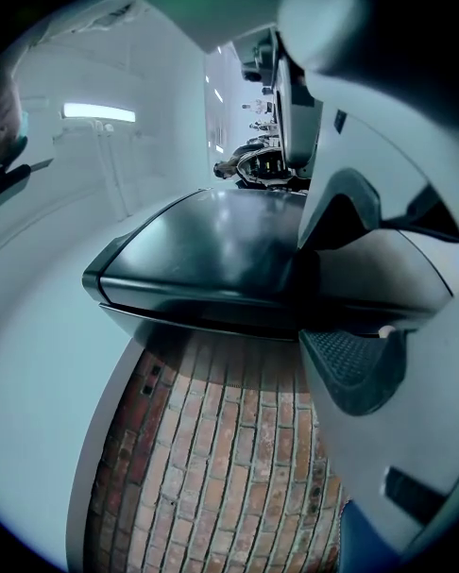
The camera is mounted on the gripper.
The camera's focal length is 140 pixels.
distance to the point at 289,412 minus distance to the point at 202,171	-212 cm.
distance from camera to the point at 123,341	39 cm.
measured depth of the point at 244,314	10 cm.
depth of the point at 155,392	39 cm.
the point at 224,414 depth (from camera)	35 cm.
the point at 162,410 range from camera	35 cm.
